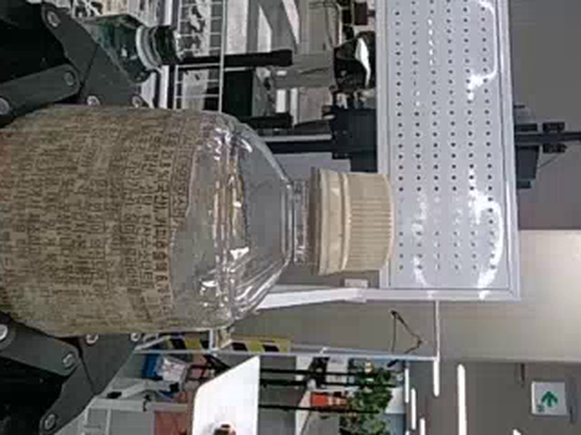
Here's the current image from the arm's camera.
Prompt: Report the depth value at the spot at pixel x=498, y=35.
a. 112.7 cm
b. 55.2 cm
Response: b.

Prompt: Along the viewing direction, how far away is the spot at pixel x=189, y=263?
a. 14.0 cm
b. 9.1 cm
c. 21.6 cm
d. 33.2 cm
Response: b.

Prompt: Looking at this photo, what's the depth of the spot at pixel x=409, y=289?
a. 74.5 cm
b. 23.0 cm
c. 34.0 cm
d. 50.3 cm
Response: d.

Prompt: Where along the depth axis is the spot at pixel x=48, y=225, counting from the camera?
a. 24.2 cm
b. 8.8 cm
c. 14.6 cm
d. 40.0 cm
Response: b.

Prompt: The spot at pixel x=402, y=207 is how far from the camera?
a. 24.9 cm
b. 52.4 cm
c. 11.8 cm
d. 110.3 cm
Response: b.

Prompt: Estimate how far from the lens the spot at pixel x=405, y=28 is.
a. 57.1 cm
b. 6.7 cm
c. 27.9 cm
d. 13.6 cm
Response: a.

